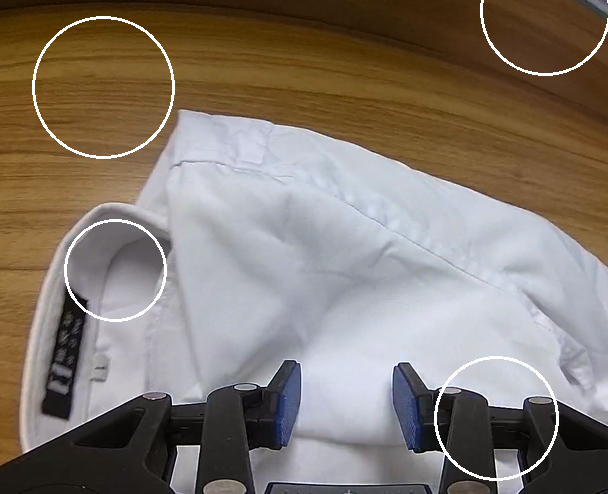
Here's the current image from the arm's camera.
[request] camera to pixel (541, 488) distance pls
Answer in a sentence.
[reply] It's roughly 5.1 centimeters from the lens.
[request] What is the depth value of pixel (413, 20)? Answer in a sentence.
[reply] I'd say 30.8 centimeters.
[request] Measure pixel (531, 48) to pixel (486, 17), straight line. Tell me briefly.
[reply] Close to 6.4 centimeters.
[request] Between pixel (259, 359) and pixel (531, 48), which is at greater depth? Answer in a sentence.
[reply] Pixel (531, 48) sits farther back.
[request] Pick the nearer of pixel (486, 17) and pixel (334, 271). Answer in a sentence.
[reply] I'd say pixel (334, 271).
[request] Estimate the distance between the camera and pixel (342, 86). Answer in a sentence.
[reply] The depth is 28.1 centimeters.
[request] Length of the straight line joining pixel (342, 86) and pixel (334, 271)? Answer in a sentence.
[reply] It's about 18.3 centimeters.
